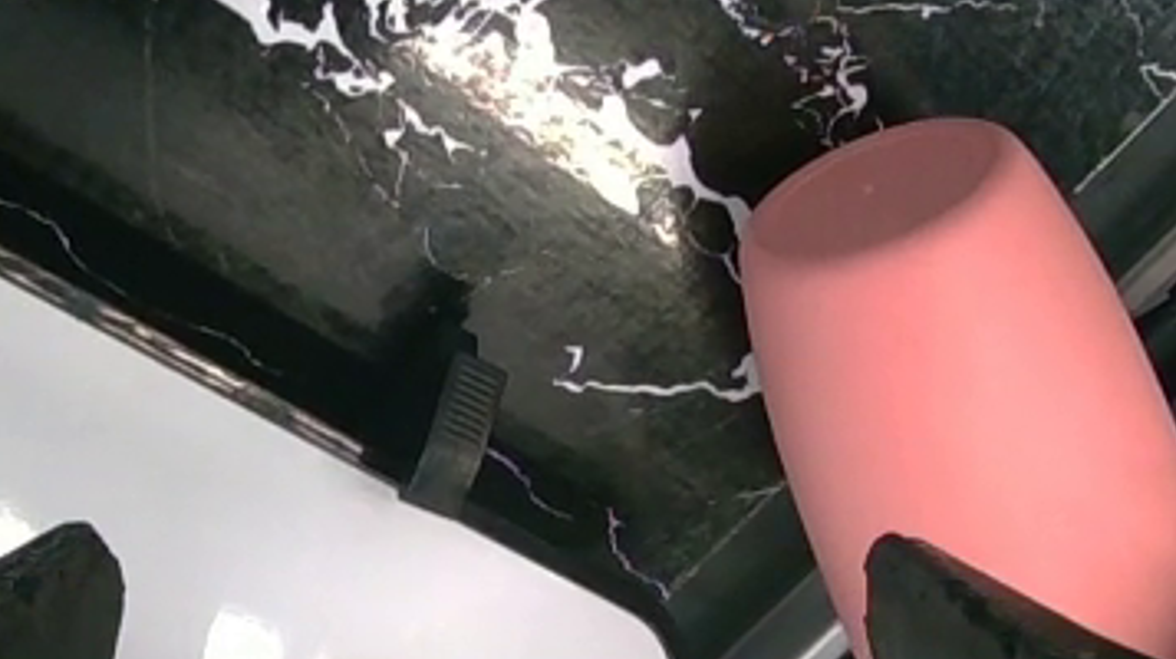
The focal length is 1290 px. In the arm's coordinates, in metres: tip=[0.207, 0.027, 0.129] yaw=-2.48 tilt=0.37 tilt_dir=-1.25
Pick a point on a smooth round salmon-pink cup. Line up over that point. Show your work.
Smooth round salmon-pink cup: pixel (960, 387)
Going straight down, the gripper lands at: (430, 189)
Offset right in the picture ≈ 0.084 m
Offset up in the picture ≈ -0.013 m
Picture right, in the arm's axes = (cos(yaw), sin(yaw)) = (cos(-2.48), sin(-2.48)) = (-0.789, -0.614)
Picture up, in the arm's axes = (-sin(yaw), cos(yaw)) = (0.614, -0.789)
Move = offset right × picture right + offset up × picture up = 0.084 × (-0.789, -0.614) + (-0.013) × (0.614, -0.789) = (-0.074, -0.041) m
Target = tip + move = (0.207, 0.027) + (-0.074, -0.041) = (0.133, -0.014) m
Length of the move = √((-0.074)² + (-0.041)²) = 0.085 m
Lined up already (within 0.02 m)? 0.085 ≥ 0.02, so no
